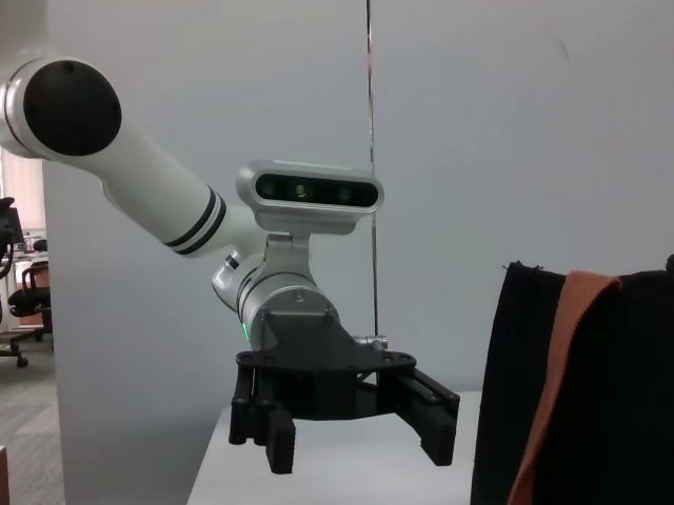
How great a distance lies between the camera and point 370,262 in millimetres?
867

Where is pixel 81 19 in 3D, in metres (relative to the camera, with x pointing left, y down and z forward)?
(0.340, -0.303, 0.833)

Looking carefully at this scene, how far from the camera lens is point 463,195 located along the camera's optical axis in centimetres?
86.4

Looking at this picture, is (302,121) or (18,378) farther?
(18,378)

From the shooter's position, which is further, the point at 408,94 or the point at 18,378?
the point at 18,378

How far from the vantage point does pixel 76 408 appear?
867 mm

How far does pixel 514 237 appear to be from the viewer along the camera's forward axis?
0.87 meters

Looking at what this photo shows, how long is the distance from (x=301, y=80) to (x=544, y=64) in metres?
0.32

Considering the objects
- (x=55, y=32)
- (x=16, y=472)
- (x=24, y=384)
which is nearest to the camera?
(x=55, y=32)

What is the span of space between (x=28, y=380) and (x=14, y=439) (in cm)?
84.5

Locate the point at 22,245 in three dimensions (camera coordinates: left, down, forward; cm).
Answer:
(221.6, -5.6, 443.3)

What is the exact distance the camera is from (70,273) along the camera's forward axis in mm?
855

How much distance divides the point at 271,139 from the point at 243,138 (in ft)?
0.12

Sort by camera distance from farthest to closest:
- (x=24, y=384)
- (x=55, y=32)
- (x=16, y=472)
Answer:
(x=24, y=384), (x=16, y=472), (x=55, y=32)

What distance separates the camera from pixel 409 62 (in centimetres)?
85.1

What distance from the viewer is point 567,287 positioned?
0.31 metres

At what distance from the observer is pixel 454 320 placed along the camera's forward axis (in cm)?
87.5

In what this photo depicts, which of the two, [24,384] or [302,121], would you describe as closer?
[302,121]

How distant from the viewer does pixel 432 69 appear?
0.85 m

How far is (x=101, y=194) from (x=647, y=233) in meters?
0.73

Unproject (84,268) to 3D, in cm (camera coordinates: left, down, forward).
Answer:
(34.6, 2.0, 85.5)

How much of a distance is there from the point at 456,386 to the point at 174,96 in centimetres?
54.5

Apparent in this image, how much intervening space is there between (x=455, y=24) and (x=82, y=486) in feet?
2.62
